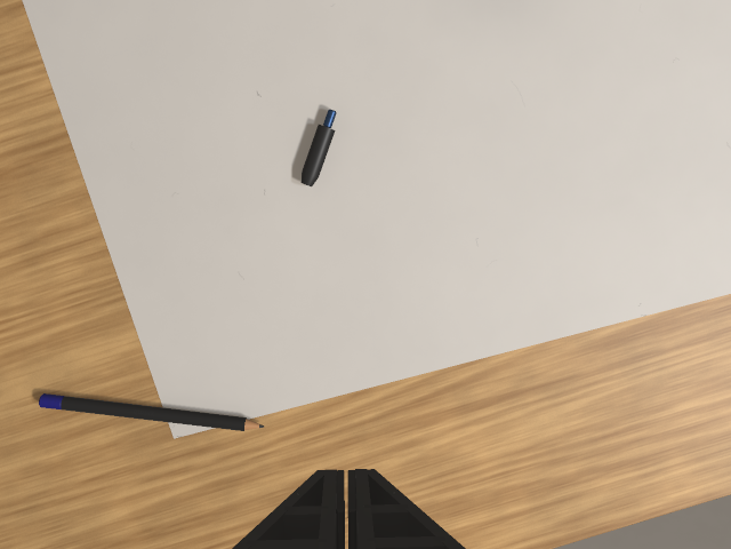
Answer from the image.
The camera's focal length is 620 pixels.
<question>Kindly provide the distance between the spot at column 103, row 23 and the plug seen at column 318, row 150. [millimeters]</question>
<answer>150 mm.</answer>
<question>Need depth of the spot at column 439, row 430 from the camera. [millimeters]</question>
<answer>431 mm.</answer>
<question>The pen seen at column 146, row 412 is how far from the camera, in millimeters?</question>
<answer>412 mm.</answer>
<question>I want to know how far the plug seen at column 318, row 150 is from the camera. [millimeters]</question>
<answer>381 mm.</answer>
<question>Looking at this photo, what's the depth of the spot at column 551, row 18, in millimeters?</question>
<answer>382 mm.</answer>
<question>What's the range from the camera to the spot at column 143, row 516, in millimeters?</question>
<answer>436 mm.</answer>
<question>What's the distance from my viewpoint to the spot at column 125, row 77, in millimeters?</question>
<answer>381 mm.</answer>
